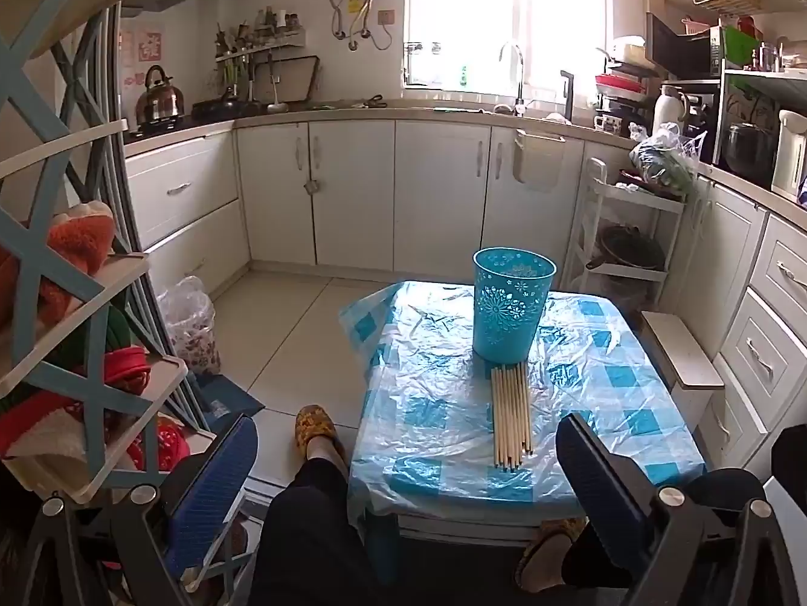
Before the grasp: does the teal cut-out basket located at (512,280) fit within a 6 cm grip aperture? No.
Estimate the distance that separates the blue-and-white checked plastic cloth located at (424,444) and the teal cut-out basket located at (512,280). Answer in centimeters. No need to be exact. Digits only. 25
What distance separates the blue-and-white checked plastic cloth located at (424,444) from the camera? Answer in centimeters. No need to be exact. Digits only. 45
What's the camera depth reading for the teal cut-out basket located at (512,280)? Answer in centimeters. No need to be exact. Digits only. 51
